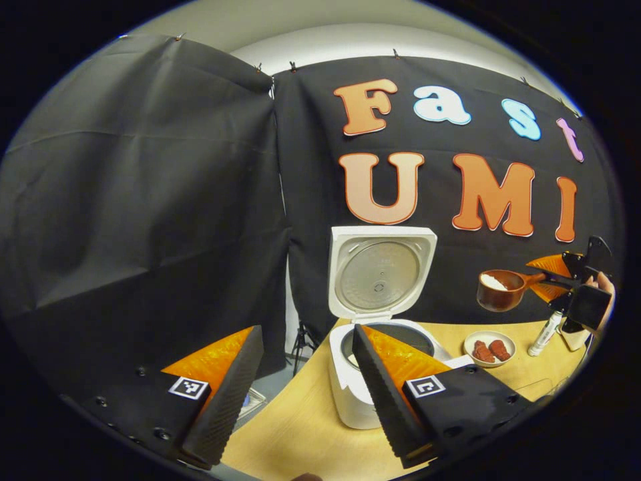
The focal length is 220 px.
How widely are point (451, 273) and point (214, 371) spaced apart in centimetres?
84.3

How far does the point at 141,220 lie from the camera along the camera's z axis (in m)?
0.380

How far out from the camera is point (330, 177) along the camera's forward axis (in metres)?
0.924

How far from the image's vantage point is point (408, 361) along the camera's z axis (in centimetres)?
9.0

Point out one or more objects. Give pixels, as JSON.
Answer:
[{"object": "rice cooker", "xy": [354, 405]}, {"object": "table", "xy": [305, 427]}, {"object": "wooden spoon", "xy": [499, 288]}]

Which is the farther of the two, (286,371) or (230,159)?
(286,371)

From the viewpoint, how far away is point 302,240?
1026 mm

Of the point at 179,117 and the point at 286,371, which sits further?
the point at 286,371

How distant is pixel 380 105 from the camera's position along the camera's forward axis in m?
0.713

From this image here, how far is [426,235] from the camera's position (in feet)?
1.363

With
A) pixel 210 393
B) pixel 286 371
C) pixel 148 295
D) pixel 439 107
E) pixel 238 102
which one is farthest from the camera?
pixel 286 371

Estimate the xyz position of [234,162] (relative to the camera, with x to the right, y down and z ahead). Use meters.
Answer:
(-0.313, -0.334, 0.697)

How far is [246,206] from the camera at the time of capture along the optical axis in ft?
2.544

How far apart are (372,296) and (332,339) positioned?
14.8 centimetres

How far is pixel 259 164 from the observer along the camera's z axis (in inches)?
33.11

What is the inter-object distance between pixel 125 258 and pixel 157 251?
0.097 meters

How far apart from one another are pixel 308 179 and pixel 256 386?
1.494 m

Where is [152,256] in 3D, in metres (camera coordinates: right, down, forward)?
(-0.419, 0.045, 0.412)
